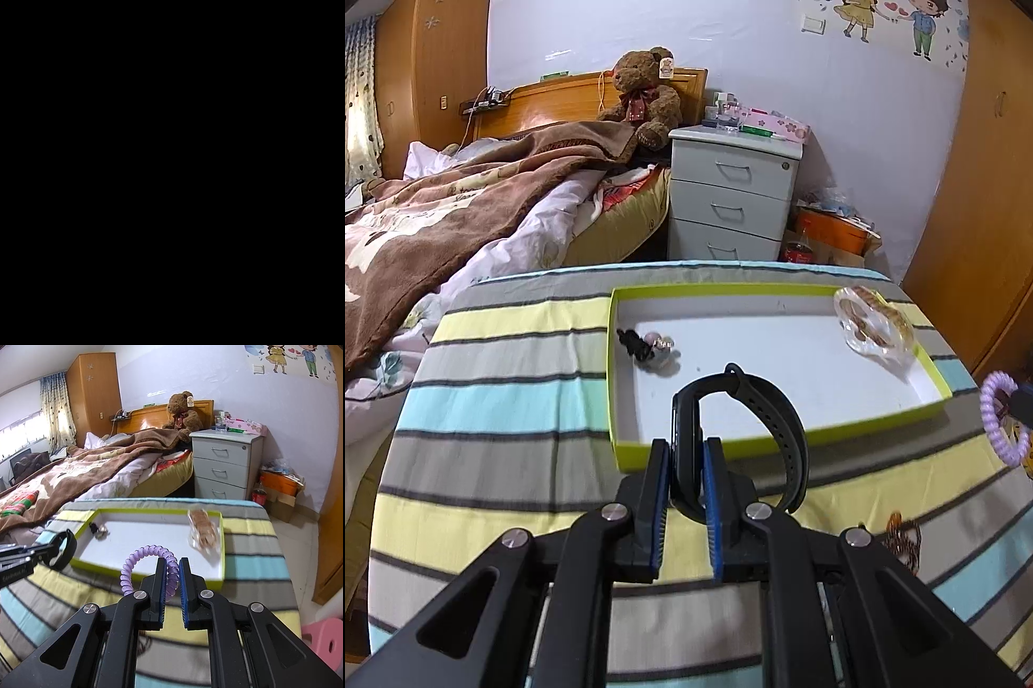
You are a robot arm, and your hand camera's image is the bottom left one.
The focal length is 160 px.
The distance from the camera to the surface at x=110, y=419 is 1866 mm.
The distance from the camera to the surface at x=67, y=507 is 460 mm.
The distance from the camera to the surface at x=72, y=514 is 417 mm.
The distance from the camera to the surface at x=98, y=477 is 822 mm.
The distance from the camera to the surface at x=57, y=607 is 188 mm.
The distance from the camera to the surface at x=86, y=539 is 311 mm.
